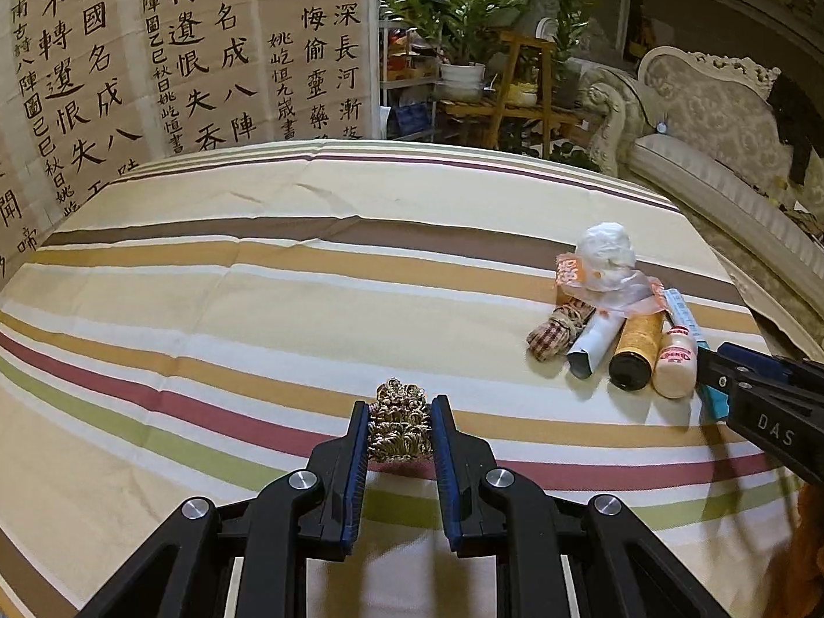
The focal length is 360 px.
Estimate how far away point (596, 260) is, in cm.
18.0
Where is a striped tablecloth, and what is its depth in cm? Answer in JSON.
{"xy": [221, 306], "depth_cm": 18.6}
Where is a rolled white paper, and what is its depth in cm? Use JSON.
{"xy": [593, 340], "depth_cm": 15.2}
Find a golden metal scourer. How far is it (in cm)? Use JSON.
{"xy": [398, 420], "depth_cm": 11.4}
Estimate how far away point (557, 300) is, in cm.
19.0
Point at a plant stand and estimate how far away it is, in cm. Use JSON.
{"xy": [512, 79], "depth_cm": 97.2}
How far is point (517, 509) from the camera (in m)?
0.07
